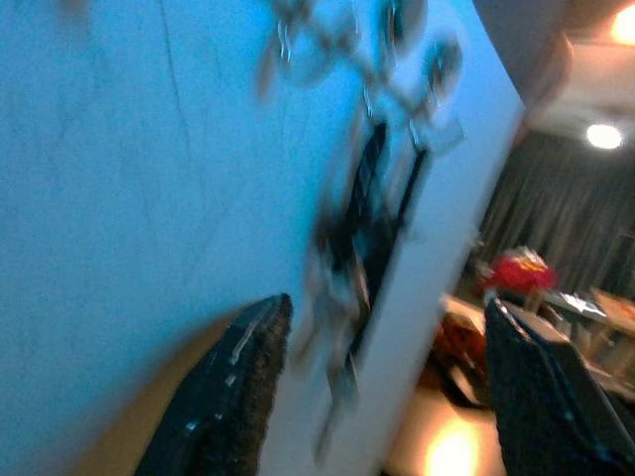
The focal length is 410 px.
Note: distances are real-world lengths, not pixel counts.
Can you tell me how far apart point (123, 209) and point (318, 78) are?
0.063 meters

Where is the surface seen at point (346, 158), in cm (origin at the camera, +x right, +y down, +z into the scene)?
(0.8, -2.6, 13.4)

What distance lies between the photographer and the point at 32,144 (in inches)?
2.61

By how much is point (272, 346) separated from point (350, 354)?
0.280ft

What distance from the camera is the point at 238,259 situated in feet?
0.362

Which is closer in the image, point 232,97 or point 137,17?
point 137,17

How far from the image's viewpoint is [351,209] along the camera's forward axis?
14.3 centimetres

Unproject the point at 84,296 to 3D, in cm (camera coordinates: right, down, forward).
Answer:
(-4.7, 1.2, 8.0)

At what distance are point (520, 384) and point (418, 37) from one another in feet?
0.380

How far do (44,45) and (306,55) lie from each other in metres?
0.060

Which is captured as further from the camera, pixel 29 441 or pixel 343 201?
pixel 343 201

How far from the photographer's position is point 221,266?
0.106 metres

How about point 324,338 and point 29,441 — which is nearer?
point 29,441

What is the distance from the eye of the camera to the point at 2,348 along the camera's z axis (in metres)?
0.071

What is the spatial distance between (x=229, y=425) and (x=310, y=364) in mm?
89

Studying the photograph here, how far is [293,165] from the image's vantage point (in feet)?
0.379

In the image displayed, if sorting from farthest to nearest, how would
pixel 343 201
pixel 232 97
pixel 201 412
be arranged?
1. pixel 343 201
2. pixel 232 97
3. pixel 201 412

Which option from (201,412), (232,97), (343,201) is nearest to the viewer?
(201,412)

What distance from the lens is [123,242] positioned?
83mm

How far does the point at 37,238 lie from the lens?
70 mm

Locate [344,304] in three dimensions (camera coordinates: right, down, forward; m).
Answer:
(0.009, 0.027, 0.159)

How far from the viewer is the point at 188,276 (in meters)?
0.099
